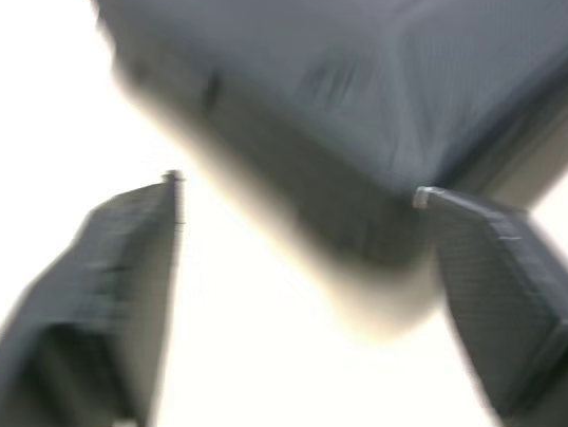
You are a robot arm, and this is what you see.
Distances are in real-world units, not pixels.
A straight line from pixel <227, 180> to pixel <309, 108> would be 5.9 cm long.
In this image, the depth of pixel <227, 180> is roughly 17.9 cm.
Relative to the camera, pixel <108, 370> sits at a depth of 5.9 cm.
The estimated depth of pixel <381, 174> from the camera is 11.5 cm.
